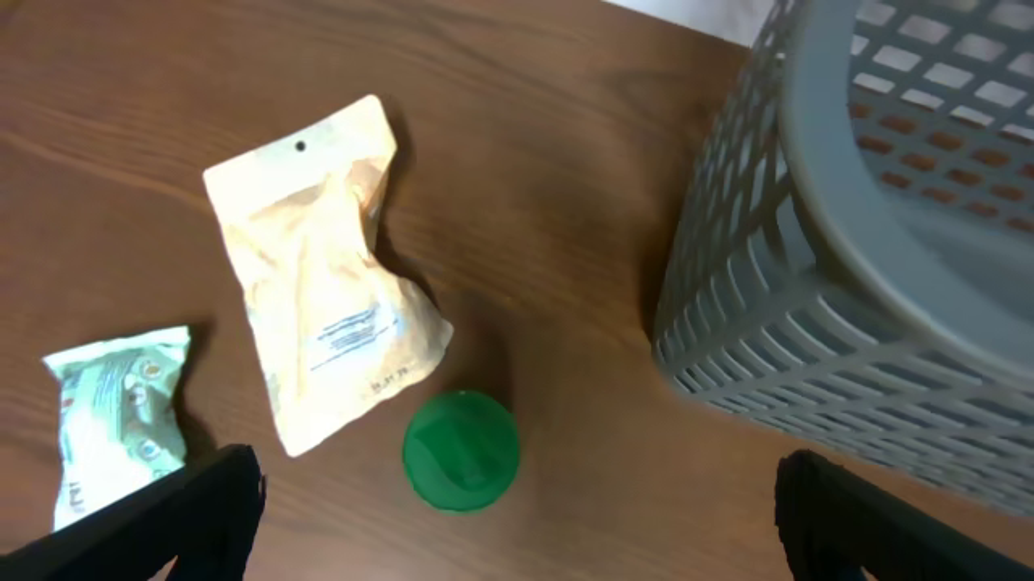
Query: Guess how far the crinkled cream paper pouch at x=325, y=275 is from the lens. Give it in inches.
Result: Roughly 14.2 in
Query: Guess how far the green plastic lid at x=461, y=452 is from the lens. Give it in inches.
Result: Roughly 11.3 in
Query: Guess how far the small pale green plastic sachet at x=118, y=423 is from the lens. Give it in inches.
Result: Roughly 11.8 in
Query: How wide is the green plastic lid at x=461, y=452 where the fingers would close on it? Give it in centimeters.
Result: Roughly 6.3 cm
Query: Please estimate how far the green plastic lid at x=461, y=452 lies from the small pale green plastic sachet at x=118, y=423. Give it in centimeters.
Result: Roughly 20.1 cm
